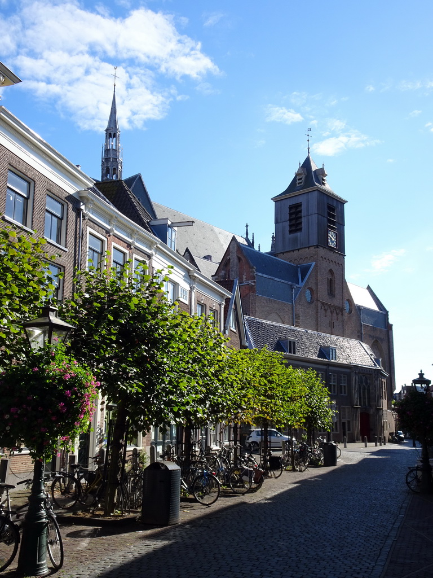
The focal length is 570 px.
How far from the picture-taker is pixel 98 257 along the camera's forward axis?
20.8 meters

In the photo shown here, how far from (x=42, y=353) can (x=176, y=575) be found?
3.46 m

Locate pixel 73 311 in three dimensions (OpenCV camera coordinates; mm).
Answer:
(-2950, 469, 11750)

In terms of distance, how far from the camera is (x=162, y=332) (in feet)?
39.6

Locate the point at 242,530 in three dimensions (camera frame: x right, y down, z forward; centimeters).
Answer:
(49, 455, 1079)

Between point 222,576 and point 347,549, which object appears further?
point 347,549

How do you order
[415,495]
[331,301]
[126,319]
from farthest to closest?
[331,301] > [415,495] > [126,319]

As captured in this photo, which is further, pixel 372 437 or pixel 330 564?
pixel 372 437

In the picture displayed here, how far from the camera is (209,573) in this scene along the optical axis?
765 cm

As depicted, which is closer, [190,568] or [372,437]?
[190,568]

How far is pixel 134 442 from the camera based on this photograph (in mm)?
23219

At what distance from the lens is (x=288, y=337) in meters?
50.2

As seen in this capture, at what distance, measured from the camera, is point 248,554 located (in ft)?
28.7

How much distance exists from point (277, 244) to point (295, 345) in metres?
27.8

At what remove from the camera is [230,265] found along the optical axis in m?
63.0

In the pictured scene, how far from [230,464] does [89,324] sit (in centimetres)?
804

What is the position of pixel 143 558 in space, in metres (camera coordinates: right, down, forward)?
(-1.08, 3.97, 8.43)

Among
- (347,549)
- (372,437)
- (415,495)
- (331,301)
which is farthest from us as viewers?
(331,301)

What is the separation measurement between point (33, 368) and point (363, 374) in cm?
5336

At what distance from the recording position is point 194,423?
53.0 ft

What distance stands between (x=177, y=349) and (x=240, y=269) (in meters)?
49.6

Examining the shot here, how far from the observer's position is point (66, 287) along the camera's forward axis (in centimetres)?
1861

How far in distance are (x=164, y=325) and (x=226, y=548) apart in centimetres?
475
